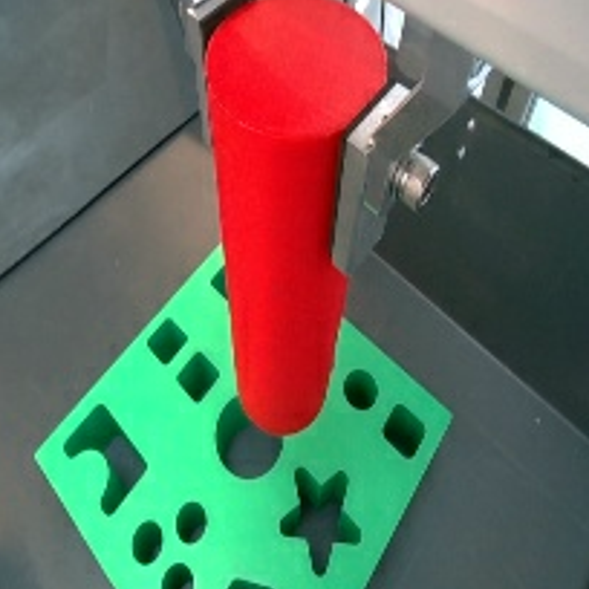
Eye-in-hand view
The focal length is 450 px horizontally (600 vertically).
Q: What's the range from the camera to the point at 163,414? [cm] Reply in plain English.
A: It's about 35.2 centimetres away.
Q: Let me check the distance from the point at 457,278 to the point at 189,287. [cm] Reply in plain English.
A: About 24.8 centimetres apart.
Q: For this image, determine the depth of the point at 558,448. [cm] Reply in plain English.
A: Maybe 39.8 centimetres.
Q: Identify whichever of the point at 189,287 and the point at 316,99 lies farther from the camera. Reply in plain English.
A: The point at 189,287.
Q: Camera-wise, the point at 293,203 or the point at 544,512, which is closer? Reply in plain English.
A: The point at 293,203 sits closer.
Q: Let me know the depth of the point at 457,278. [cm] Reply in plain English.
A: The camera is 42.9 centimetres from the point at 457,278.
